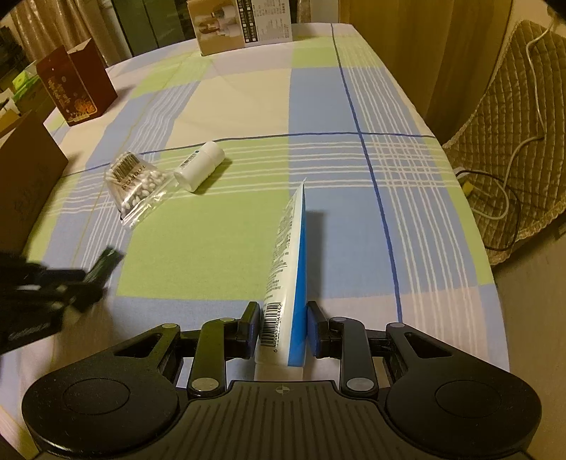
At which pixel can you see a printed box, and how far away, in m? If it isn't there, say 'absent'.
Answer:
column 244, row 25, 0.37m
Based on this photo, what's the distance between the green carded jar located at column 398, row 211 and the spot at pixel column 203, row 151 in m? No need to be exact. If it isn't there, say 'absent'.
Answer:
absent
